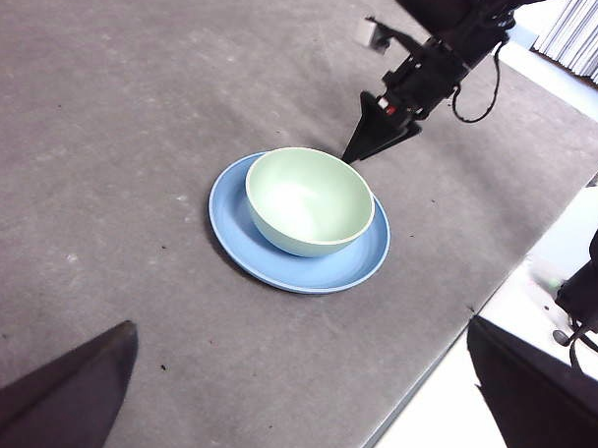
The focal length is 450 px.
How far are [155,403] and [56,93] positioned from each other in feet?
1.332

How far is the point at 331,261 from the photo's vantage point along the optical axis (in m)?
0.477

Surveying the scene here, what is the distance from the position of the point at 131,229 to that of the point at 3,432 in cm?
39.3

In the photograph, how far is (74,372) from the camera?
0.094 meters

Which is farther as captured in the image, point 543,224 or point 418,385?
point 543,224

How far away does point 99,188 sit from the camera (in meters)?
0.474

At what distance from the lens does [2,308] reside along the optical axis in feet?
1.212

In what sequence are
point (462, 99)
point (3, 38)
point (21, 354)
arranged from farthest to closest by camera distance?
point (462, 99) → point (3, 38) → point (21, 354)

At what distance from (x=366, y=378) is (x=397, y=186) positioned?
28.0 cm

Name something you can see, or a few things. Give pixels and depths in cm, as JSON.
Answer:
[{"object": "bowl", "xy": [308, 198], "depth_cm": 52.2}, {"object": "plate", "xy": [277, 267], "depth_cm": 45.4}]

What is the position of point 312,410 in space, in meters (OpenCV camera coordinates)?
(0.011, 0.156, 0.375)

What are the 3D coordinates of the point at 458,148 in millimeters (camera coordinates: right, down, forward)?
(248, -117, 692)

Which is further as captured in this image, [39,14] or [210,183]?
[39,14]

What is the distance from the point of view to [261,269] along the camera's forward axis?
1.465 feet

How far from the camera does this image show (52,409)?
8.8cm

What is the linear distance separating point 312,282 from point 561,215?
411 mm

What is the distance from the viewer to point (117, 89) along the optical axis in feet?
1.924

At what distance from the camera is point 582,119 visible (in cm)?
86.3
